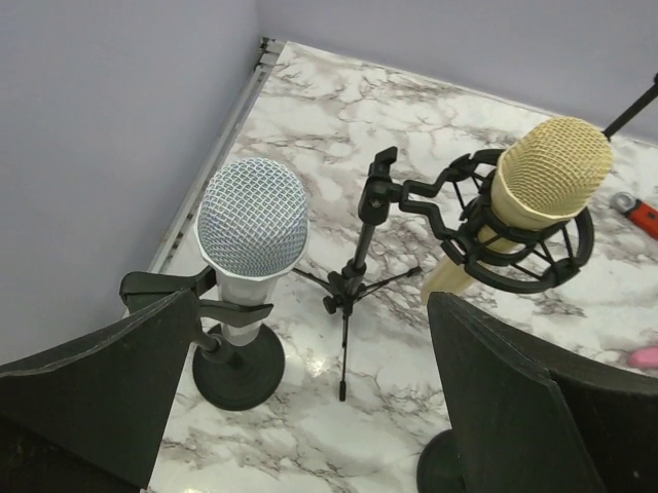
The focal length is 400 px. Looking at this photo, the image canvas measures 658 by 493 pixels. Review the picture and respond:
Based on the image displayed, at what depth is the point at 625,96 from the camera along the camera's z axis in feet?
1.99

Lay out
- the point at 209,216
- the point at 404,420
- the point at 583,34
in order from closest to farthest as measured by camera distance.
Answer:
the point at 209,216
the point at 404,420
the point at 583,34

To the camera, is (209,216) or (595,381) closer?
(595,381)

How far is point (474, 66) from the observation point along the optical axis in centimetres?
64.3

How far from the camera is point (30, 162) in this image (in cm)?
33.2

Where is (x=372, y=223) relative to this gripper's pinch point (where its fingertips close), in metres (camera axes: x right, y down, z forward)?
(0.034, -0.038, 0.121)

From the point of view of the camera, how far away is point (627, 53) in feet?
1.82

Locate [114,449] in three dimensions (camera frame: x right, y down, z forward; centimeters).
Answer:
(-5.0, 4.6, 9.2)

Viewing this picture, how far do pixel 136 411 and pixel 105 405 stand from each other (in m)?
0.02

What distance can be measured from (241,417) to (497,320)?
42.8 cm

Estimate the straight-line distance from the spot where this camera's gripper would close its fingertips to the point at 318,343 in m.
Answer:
0.37

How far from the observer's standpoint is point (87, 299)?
0.46 m

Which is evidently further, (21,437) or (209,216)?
(209,216)

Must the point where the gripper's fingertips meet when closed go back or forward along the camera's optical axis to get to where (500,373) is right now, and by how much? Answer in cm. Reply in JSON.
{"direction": "back", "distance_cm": 6.0}

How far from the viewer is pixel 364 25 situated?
2.095ft

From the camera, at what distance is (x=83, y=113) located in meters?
0.37

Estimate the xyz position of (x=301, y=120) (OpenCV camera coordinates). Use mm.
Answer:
(-47, -206, 633)

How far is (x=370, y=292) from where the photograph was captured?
52.5cm

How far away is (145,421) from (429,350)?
1.459ft

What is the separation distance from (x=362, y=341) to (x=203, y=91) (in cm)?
41.2

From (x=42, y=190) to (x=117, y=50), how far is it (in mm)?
155

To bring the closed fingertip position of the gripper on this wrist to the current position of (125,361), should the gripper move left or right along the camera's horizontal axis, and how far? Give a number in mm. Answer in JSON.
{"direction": "left", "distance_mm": 44}

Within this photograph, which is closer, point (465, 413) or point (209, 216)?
point (465, 413)

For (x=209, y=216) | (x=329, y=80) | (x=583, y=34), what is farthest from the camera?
(x=329, y=80)

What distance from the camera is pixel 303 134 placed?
2.047 feet

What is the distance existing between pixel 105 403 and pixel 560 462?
0.301 feet

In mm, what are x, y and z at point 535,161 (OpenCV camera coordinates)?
(98, -43, 192)
